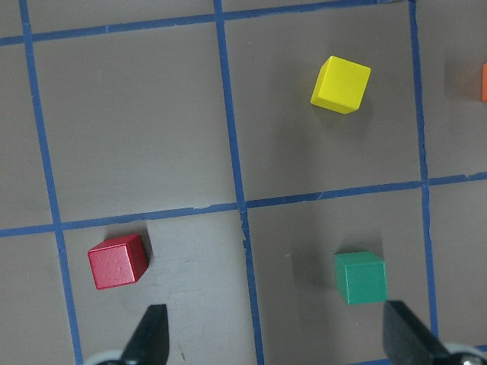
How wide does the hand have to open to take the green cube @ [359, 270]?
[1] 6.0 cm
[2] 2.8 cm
1
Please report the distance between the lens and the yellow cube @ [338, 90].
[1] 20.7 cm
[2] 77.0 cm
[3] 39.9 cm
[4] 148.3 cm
3
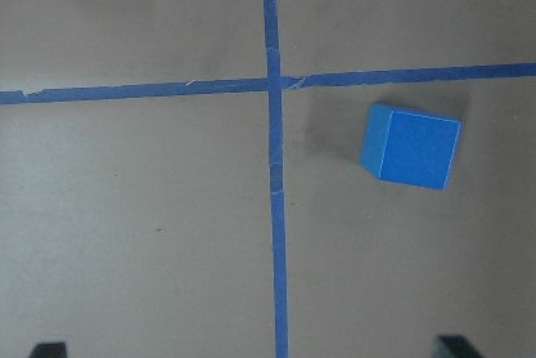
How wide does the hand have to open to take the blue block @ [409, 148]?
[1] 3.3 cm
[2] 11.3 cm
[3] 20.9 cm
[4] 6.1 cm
4
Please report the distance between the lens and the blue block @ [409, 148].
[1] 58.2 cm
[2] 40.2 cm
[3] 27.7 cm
2
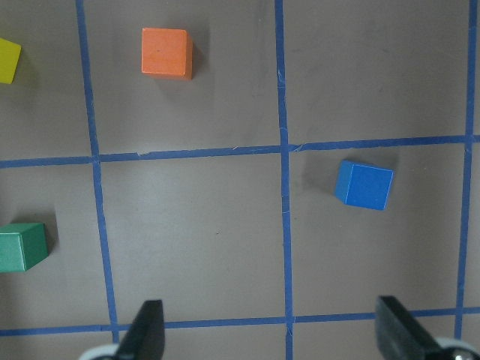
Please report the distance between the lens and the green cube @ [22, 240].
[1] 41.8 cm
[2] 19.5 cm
1
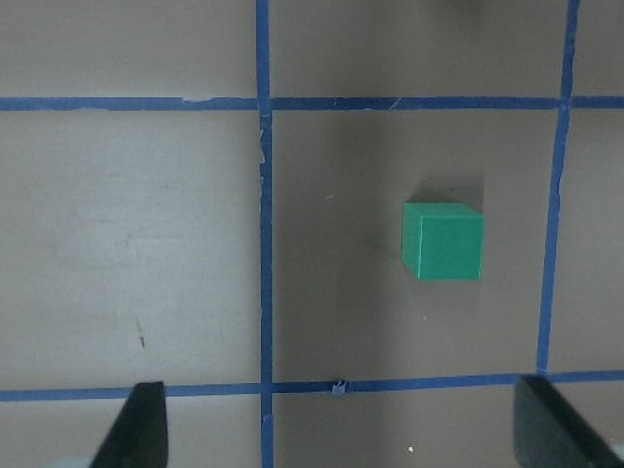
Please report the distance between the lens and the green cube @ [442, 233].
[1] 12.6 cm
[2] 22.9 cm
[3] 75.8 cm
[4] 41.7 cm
4
